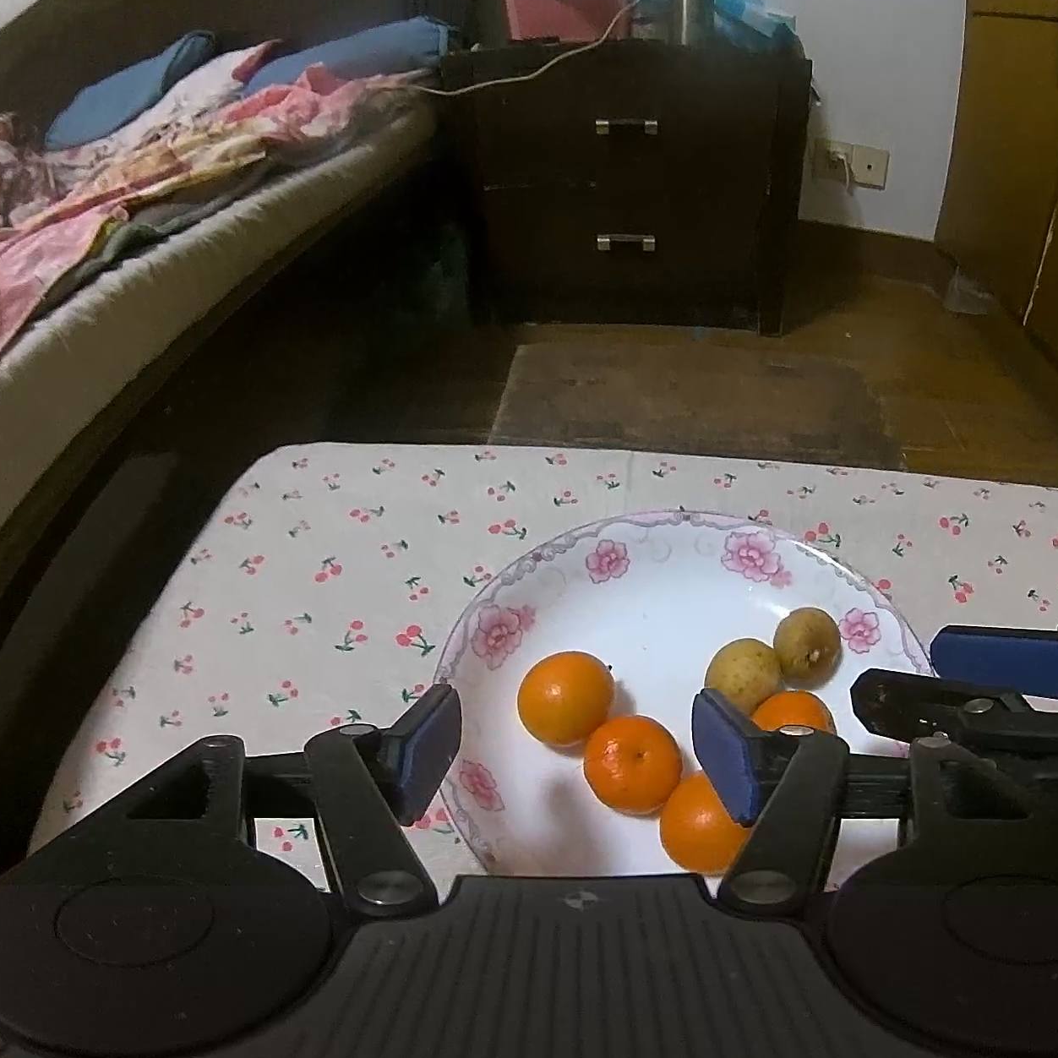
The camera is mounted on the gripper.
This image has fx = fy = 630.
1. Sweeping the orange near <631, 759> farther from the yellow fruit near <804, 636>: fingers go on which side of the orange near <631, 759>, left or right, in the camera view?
Right.
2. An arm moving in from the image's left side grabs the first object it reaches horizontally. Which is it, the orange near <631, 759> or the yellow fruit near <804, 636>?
The orange.
